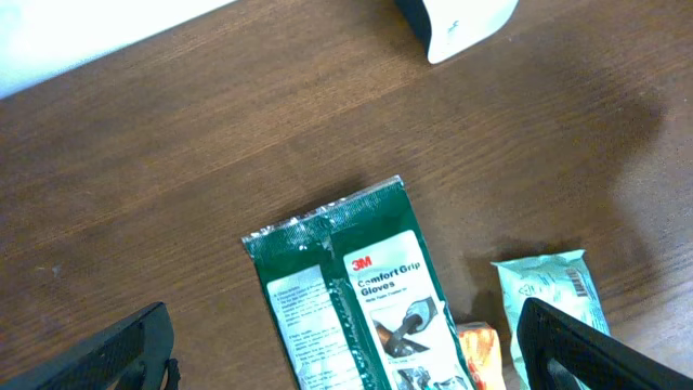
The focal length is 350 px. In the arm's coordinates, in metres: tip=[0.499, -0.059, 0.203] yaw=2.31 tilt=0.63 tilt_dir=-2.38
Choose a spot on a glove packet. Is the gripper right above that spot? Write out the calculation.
Glove packet: at (373, 287)
Going straight down, the gripper lands at: (350, 278)
Gap right in the picture: about 0.019 m
Gap up in the picture: about -0.006 m
Picture right, in the arm's axes = (cos(yaw), sin(yaw)) = (cos(2.31), sin(2.31)) = (-0.674, 0.739)
Picture up, in the arm's axes = (-sin(yaw), cos(yaw)) = (-0.739, -0.674)
Move = gap right * picture right + gap up * picture up = 0.019 * (-0.674, 0.739) + (-0.006) * (-0.739, -0.674) = (-0.008, 0.018) m
Goal = tip + move = (0.499, -0.059) + (-0.008, 0.018) = (0.491, -0.041) m
Length of the move = sqrt((-0.008)^2 + 0.018^2) = 0.01970 m
Lined up (within 0.02 m)? 0.01970 < 0.02, so yes
